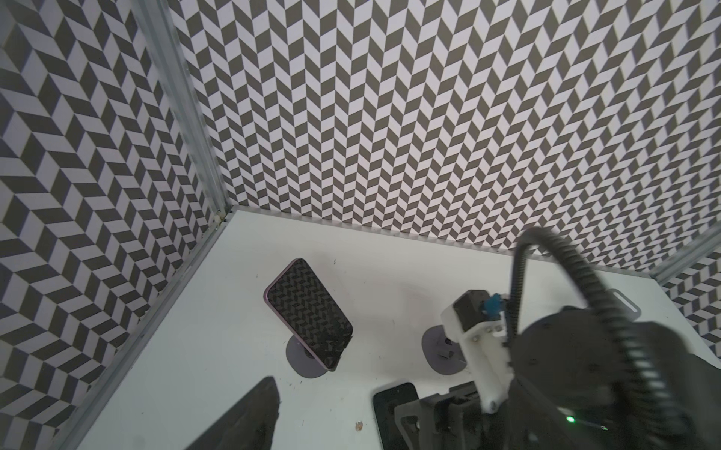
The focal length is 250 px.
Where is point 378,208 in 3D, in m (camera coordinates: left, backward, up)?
(0.021, -0.613, 0.086)

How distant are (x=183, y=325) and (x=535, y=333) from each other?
49.2 centimetres

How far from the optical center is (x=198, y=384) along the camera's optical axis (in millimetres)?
355

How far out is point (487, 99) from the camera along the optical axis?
444 mm

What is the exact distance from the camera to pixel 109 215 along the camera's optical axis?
0.362 metres

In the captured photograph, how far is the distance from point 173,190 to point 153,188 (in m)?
0.046

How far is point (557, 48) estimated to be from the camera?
15.38 inches

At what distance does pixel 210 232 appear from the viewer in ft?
1.886

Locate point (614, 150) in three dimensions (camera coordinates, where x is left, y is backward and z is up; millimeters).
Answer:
(-446, -498, 181)

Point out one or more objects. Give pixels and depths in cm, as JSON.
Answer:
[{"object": "stand", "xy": [306, 362], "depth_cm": 39.9}, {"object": "phone", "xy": [308, 317], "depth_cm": 33.5}]

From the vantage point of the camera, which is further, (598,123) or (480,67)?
(598,123)

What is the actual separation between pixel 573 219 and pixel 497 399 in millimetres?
585

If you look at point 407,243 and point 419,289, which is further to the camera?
point 407,243

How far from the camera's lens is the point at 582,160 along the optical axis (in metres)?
0.515

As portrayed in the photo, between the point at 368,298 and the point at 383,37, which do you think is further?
the point at 368,298

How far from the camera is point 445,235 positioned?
0.664m

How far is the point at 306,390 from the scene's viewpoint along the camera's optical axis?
0.375 metres

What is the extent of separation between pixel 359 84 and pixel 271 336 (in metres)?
0.428
